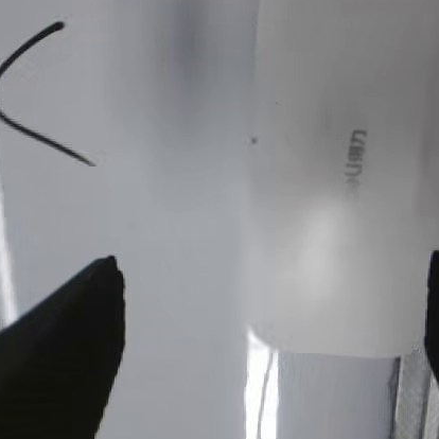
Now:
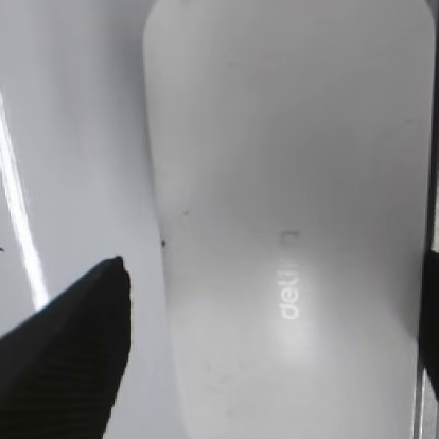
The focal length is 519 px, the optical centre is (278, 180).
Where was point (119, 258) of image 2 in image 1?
on the gripper
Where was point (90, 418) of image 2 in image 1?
on the gripper
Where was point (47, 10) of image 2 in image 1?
out of view
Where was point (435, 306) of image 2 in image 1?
on the gripper
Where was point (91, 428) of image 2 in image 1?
on the gripper
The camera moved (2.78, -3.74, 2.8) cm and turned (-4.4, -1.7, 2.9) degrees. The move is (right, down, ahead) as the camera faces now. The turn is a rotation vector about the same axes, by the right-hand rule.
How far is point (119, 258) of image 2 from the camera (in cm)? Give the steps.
Same point in image 1: it moves with the camera, so can't triangulate
Estimated depth ≈ 11.5 cm
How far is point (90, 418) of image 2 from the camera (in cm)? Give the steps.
Same point in image 1: it moves with the camera, so can't triangulate
Estimated depth ≈ 9.7 cm
